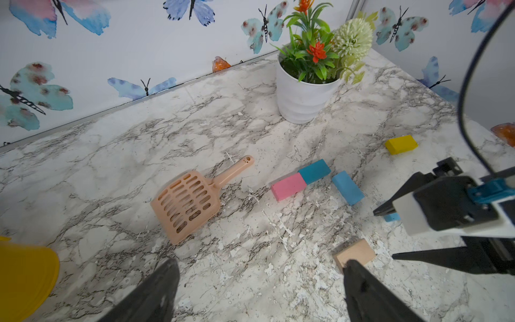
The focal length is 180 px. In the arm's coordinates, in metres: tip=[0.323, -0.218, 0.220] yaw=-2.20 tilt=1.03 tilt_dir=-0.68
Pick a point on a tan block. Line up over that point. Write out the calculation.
Tan block: at (353, 252)
Where the gripper would land: (250, 277)
Offset right in the image ~ 0.164 m
Offset up in the image ~ 0.031 m
Image right, in the arm's axes = (cos(yaw), sin(yaw)) = (cos(-2.20), sin(-2.20)) = (-0.589, -0.808)
Image up, in the arm's axes = (-sin(yaw), cos(yaw)) = (0.808, -0.589)
Move = offset right * image right + offset up * image up = 0.164 * (-0.589, -0.808) + 0.031 * (0.808, -0.589) = (-0.072, -0.151) m
Target = tip + move = (0.323, -0.218) + (-0.072, -0.151) = (0.251, -0.369) m
Length of the move = sqrt((-0.072)**2 + (-0.151)**2) = 0.167 m
Lined up before the move (within 0.02 m)? 0.167 >= 0.02, so no
